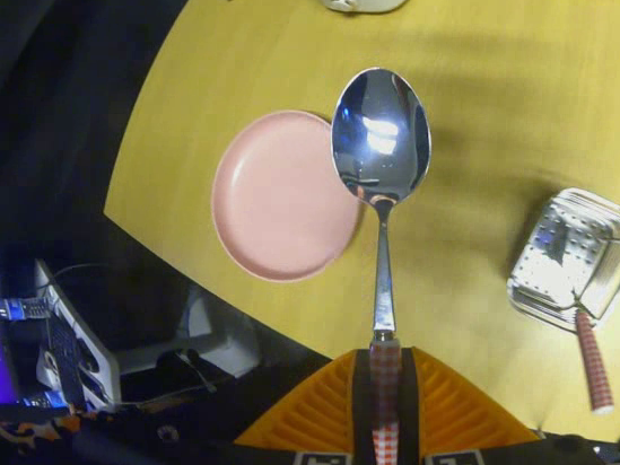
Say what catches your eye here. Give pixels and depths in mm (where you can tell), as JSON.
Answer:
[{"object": "pink plate", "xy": [272, 207], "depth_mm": 443}, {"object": "wire cutlery holder", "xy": [577, 254]}, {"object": "spoon", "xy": [381, 161]}, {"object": "fork", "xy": [590, 342]}]

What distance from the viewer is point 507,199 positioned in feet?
0.996

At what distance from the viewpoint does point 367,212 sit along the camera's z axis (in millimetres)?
382

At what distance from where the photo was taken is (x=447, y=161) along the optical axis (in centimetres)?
33.6

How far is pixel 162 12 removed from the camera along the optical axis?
0.883 m

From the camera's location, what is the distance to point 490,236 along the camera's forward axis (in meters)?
0.312

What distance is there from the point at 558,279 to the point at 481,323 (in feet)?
0.286

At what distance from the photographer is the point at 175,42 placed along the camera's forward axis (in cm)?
60.4

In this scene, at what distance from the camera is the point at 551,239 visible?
0.898 feet

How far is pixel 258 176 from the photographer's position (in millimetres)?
452

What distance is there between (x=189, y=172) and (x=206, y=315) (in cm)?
102.5

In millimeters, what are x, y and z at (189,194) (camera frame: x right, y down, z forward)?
(-184, -62, 537)

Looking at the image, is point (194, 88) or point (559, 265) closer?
point (559, 265)

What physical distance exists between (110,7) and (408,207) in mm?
1078

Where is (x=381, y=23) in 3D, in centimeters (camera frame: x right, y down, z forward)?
(7.5, -29.5, 38.2)

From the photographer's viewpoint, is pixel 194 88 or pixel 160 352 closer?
pixel 194 88

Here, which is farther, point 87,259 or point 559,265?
point 87,259

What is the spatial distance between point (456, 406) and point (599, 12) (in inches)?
17.71
